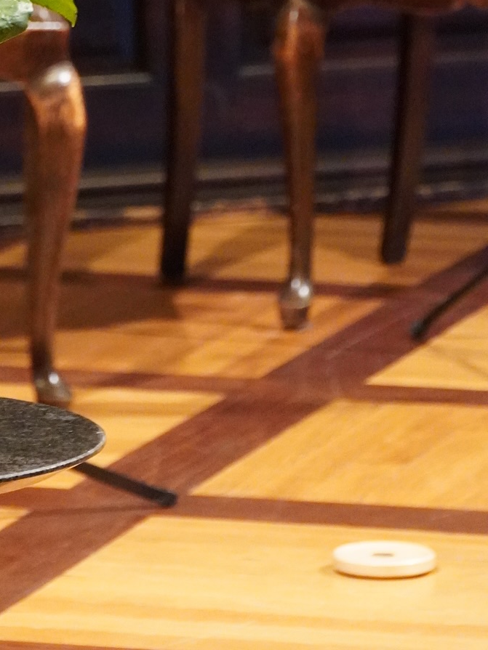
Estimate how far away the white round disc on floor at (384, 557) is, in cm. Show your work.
Edges: (332, 559), (435, 559)
Real span ≈ 10.2 cm
Apparent span = 435 − 332 = 103 px
Focal length ≈ 4970 px
Depth = focal length × real span / apparent span = 4970 × 10.2 / 103 = 492.2 cm
